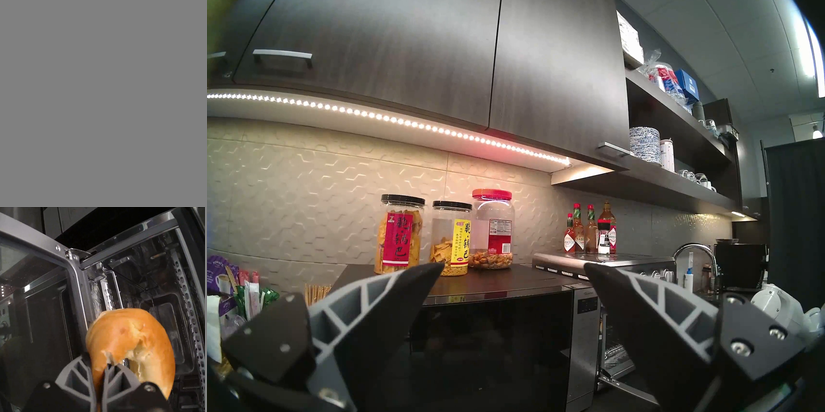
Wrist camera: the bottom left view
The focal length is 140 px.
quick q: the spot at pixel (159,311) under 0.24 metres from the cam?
No
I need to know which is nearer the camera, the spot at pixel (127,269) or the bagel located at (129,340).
The bagel located at (129,340)
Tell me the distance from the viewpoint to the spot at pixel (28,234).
0.153 metres
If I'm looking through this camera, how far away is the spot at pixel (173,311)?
0.446 metres
